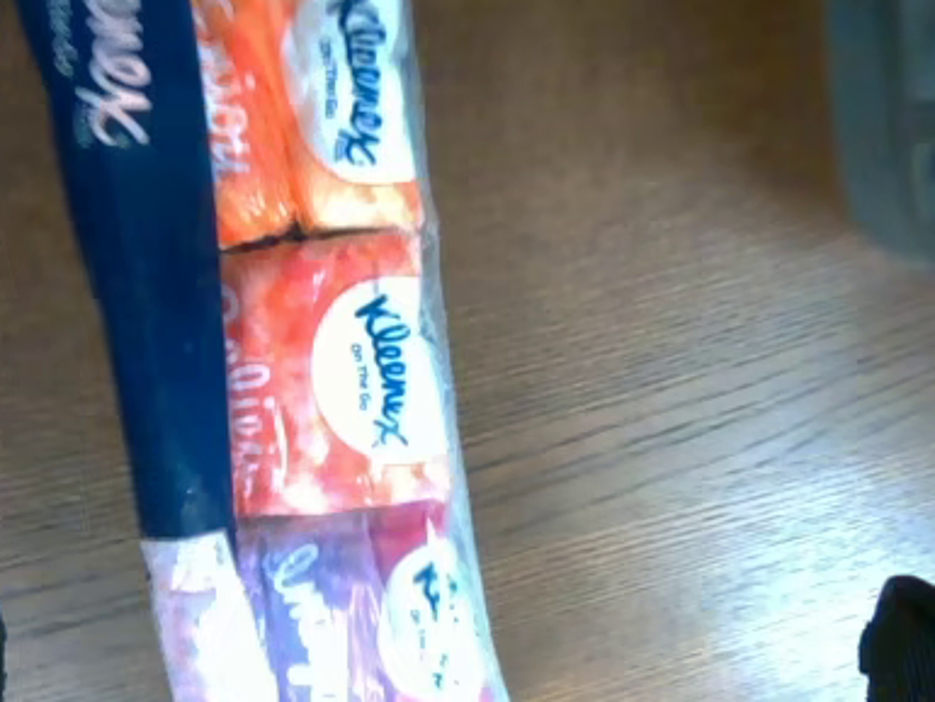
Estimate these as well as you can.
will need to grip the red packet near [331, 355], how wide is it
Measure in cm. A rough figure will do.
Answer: 4
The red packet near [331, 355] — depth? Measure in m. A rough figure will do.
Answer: 0.15
